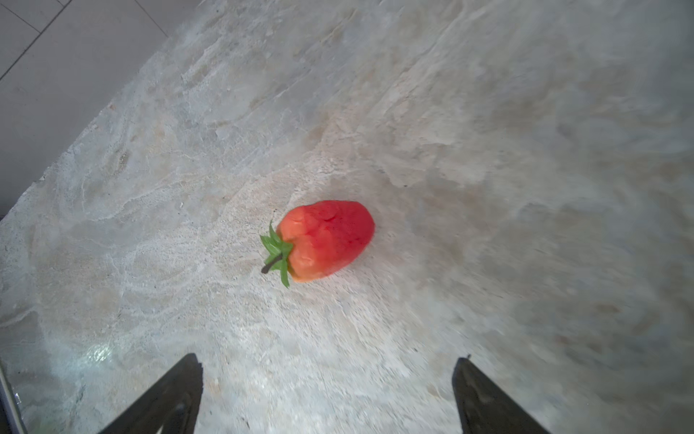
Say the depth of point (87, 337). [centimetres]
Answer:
Its depth is about 24.2 centimetres.
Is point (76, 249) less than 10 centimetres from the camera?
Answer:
No
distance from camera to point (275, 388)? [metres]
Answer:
Looks like 0.195 metres.
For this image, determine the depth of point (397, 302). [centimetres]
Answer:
It's about 18.7 centimetres away.
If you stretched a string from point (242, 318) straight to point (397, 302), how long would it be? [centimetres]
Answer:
It comes to 13.1 centimetres.
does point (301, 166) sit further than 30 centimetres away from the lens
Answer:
No
